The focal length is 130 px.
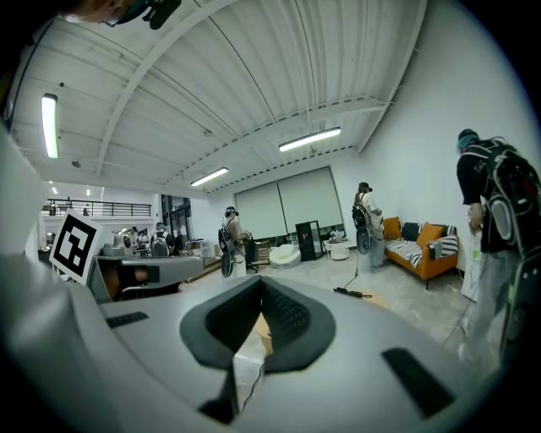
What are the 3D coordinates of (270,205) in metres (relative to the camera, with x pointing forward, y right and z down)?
(4.228, 0.241, -0.377)

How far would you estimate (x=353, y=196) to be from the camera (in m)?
3.16

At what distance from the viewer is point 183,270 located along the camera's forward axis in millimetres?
138

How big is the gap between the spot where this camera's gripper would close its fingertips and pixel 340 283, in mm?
2301

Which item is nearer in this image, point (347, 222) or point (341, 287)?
point (341, 287)

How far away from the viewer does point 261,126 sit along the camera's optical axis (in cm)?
196.6

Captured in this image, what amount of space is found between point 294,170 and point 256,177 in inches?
50.51

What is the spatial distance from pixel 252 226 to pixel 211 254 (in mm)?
2102

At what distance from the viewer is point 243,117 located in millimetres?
1707

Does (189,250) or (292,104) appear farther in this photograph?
(189,250)

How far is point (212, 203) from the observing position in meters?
4.93

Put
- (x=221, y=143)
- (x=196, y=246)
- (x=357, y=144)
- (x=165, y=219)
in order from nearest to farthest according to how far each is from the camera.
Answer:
(x=221, y=143), (x=357, y=144), (x=196, y=246), (x=165, y=219)

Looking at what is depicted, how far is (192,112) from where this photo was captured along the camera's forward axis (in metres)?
1.36

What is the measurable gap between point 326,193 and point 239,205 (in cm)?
301.2

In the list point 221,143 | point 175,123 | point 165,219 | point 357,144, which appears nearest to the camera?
point 175,123

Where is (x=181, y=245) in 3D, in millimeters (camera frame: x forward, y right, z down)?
(5017, -3640, 1261)

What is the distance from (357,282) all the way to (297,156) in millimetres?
3295

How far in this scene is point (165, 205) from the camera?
22.496 feet

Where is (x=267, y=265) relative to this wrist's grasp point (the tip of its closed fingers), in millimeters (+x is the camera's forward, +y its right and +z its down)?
(3341, 116, 1318)

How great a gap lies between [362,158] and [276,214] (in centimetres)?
316.6

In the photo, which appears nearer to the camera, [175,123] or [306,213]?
[175,123]

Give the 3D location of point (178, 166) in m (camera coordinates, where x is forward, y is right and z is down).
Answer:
(2.566, -1.996, -1.203)

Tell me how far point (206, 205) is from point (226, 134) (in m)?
3.63

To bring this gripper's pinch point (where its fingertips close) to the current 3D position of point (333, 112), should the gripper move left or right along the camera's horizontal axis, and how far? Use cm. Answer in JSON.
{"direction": "right", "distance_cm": 113.2}

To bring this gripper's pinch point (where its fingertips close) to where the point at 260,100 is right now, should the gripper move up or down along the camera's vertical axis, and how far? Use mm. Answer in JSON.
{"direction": "up", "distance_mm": 1713}

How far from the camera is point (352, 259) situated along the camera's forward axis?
252.4 cm

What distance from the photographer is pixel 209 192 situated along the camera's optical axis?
16.174 ft
